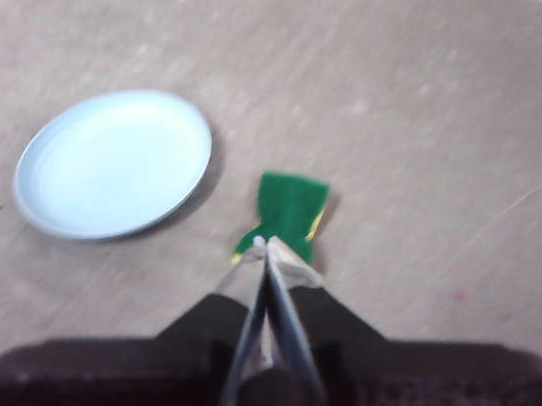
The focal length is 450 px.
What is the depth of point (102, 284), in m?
0.408
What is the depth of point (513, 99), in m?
0.541
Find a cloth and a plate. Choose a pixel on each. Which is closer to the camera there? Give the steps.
Cloth: at (289, 207), depth ≈ 41.0 cm
Plate: at (113, 163), depth ≈ 49.5 cm
Depths: 41.0 < 49.5
Answer: cloth
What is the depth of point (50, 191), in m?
0.470
